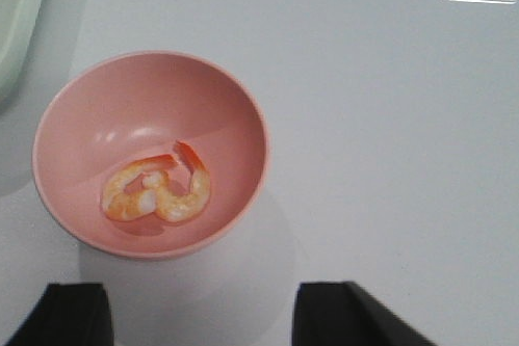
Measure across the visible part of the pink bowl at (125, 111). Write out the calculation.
Real size ≈ 13.3 cm
Edges: (32, 155), (267, 155)
Apparent size = 267 - 32 = 235 px
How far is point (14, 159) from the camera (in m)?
0.358
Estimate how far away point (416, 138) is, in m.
0.360
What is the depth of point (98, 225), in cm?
31.6
